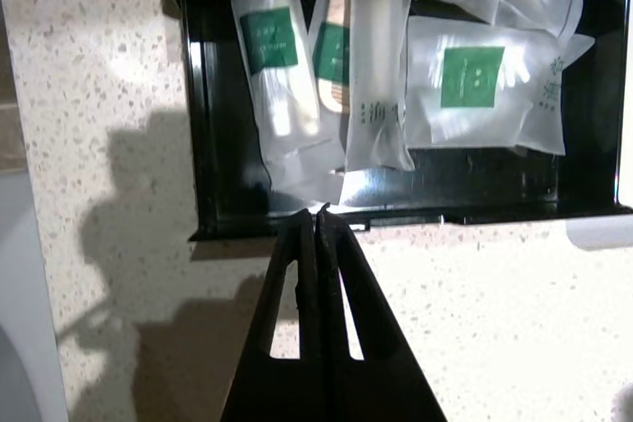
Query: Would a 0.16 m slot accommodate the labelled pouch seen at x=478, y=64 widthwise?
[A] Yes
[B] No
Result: [A] Yes
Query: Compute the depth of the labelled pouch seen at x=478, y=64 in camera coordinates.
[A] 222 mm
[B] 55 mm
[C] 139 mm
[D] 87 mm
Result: [A] 222 mm
